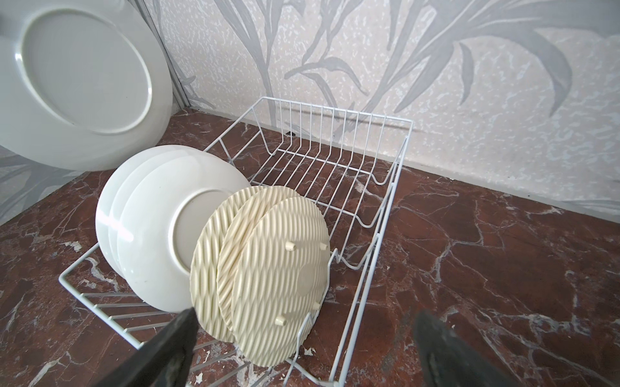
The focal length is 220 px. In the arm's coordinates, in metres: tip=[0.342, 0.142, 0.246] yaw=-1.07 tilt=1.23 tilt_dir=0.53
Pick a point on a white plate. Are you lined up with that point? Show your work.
White plate: at (115, 182)
Where the gripper would land if lowered vertically: (321, 384)
Gap right in the image ≈ -0.232 m
Gap up in the image ≈ 0.159 m
Image right, in the arm's axes = (cos(yaw), sin(yaw)) = (cos(-1.07), sin(-1.07)) = (0.480, -0.877)
Image up, in the arm's axes = (-sin(yaw), cos(yaw)) = (0.877, 0.480)
Move = gap right * image right + gap up * image up = -0.232 * (0.480, -0.877) + 0.159 * (0.877, 0.480) = (0.028, 0.280) m
New position = tip + move = (0.342, 0.142) + (0.028, 0.280) = (0.370, 0.422) m
Distance to move = sqrt(0.028^2 + 0.280^2) = 0.281 m
Lined up (within 0.02 m)? 0.281 >= 0.02, so no
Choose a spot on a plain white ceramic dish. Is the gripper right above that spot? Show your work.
Plain white ceramic dish: at (177, 196)
Where the gripper would land if lowered vertically: (321, 384)
Gap right in the image ≈ -0.161 m
Gap up in the image ≈ 0.150 m
Image right, in the arm's axes = (cos(yaw), sin(yaw)) = (cos(-1.07), sin(-1.07)) = (0.480, -0.877)
Image up, in the arm's axes = (-sin(yaw), cos(yaw)) = (0.877, 0.480)
Move = gap right * image right + gap up * image up = -0.161 * (0.480, -0.877) + 0.150 * (0.877, 0.480) = (0.054, 0.213) m
New position = tip + move = (0.342, 0.142) + (0.054, 0.213) = (0.396, 0.355) m
Distance to move = sqrt(0.054^2 + 0.213^2) = 0.220 m
Lined up (within 0.02 m)? 0.220 >= 0.02, so no
